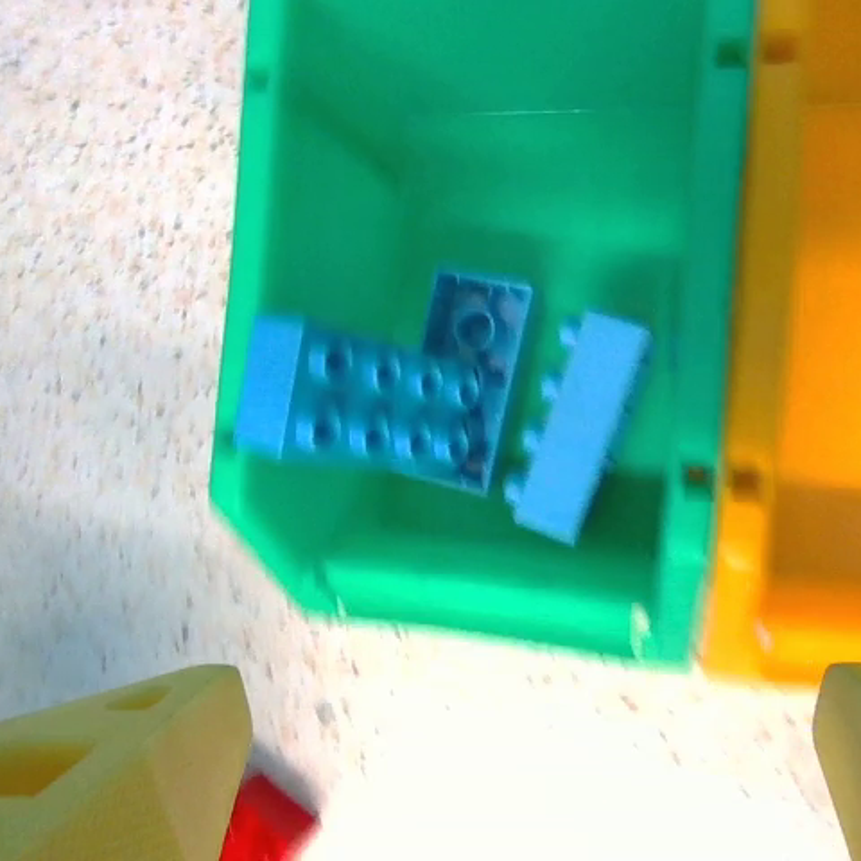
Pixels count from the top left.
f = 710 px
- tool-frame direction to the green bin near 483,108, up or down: up
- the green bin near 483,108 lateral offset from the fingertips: 1.4 centimeters left
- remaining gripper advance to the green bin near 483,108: 19.0 centimeters
